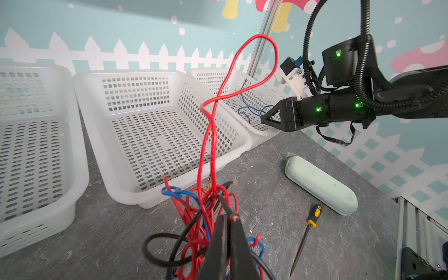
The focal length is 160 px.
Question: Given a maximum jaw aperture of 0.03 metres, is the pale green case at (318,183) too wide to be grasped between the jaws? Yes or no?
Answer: Yes

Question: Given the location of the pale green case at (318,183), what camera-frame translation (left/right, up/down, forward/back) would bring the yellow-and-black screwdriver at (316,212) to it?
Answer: 0.022 metres right; 0.054 metres up; 0.031 metres forward

